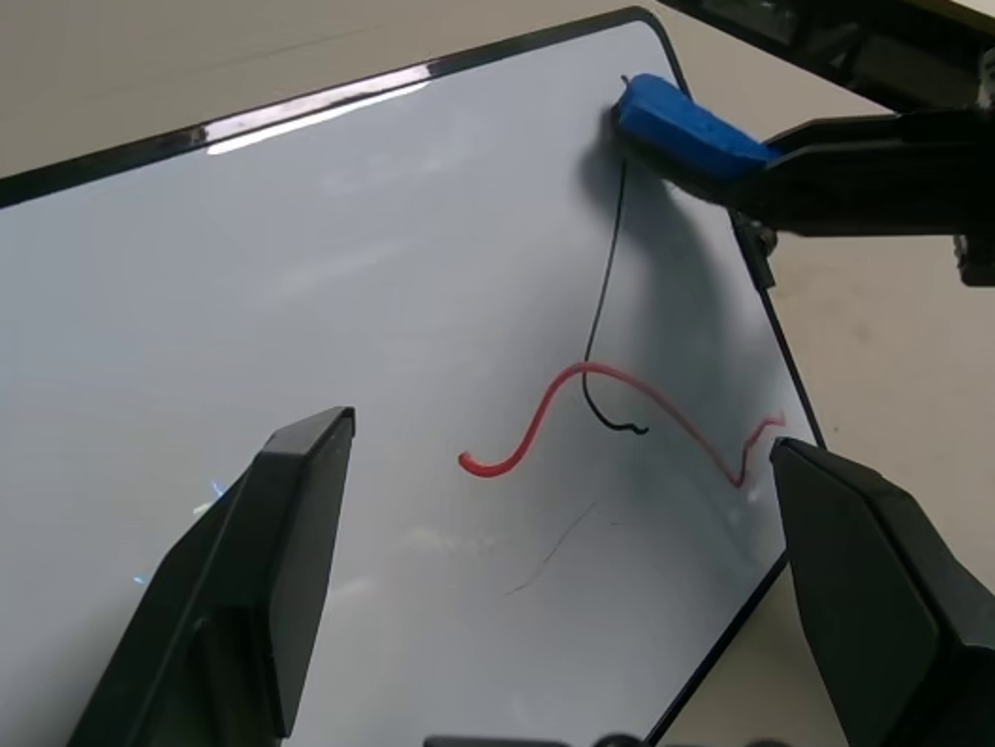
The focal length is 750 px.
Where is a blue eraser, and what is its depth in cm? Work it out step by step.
Position in the image: (655, 110)
Edge pixels: (622, 95), (759, 166)
Span in the image = sqrt((759 - 622)^2 + (166 - 95)^2) = 154 px
Physical span ≈ 4.8 cm
Depth = focal length * physical span / span in the image = 750 * 4.8 / 154 = 23.4 cm
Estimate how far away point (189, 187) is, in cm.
15.1
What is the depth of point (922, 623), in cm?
8.2
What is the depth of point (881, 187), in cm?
21.4
